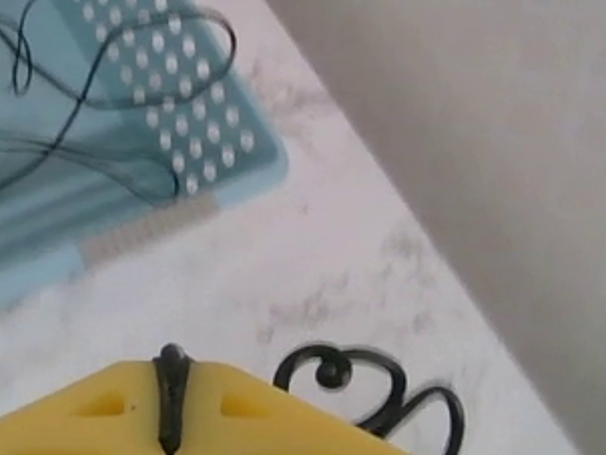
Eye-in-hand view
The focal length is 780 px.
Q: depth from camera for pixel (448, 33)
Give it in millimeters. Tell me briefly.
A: Along the camera's viewing axis, pixel (448, 33) is 614 mm out.
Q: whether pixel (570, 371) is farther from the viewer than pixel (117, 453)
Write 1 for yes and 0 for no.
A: 1
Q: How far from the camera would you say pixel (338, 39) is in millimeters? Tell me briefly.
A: The distance between the lens and pixel (338, 39) is 663 mm.
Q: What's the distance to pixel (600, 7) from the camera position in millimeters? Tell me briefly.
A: Along the camera's viewing axis, pixel (600, 7) is 554 mm out.
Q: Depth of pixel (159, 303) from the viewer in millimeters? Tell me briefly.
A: The estimated depth of pixel (159, 303) from the camera is 406 mm.
